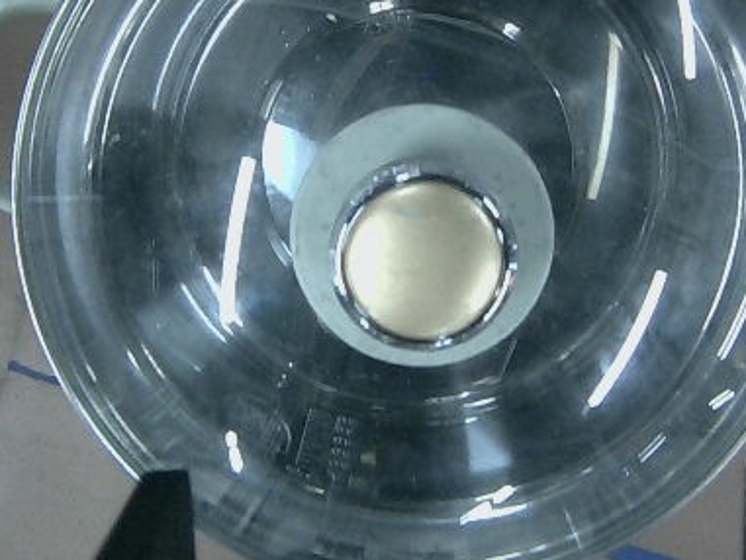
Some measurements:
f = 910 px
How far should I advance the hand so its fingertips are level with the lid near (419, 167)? 57mm
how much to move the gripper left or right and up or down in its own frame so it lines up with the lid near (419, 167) left 6mm / up 49mm
